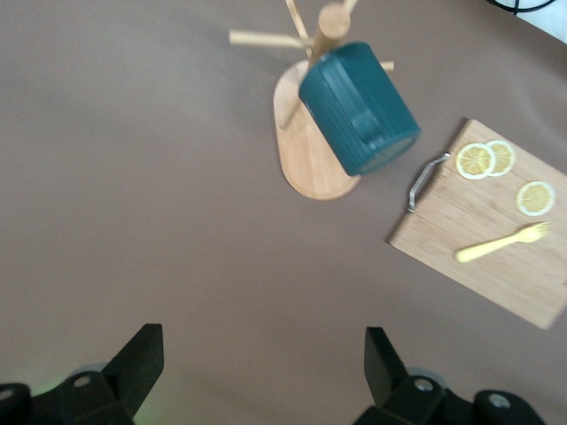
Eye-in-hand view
end effector lateral offset to the teal cup @ (357,108) ... right: 6.8 cm
Hand cam up/down from the tool axis for the teal cup @ (357,108) ... up
the teal cup @ (357,108) distance from lens ... 28.0 cm
